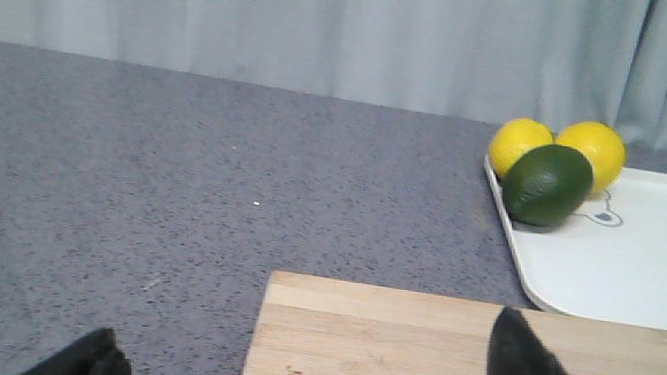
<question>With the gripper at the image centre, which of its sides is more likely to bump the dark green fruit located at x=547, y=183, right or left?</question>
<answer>right</answer>
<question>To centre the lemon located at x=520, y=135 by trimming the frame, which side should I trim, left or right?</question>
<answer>left</answer>
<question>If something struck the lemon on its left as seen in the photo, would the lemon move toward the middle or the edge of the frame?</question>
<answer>the edge</answer>
